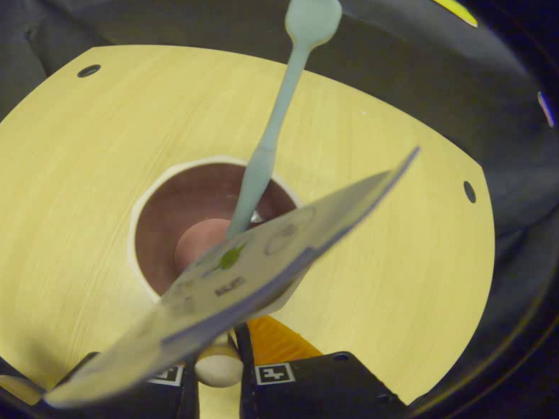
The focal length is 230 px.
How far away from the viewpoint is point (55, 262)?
162mm

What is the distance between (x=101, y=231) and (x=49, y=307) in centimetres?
13.5

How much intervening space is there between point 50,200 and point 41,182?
0.045m

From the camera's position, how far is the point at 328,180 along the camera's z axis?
299mm

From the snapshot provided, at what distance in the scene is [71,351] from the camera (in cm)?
12.8

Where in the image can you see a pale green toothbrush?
(276, 112)

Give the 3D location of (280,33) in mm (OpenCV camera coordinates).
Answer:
(31, -367, 309)

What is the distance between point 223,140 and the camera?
280mm

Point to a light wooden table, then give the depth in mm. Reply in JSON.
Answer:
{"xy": [48, 184], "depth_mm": 187}

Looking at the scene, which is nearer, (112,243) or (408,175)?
(112,243)

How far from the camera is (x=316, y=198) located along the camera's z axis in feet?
0.924

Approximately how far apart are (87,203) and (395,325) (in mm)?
435

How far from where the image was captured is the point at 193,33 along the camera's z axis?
0.310m

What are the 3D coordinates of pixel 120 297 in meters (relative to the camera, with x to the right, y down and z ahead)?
(-0.156, 0.107, 0.178)

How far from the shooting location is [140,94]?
275mm

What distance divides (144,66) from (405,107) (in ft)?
1.834

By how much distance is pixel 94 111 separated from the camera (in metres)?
0.242

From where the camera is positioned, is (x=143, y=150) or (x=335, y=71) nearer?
(x=143, y=150)

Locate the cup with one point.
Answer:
(163, 212)

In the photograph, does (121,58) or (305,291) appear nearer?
(305,291)
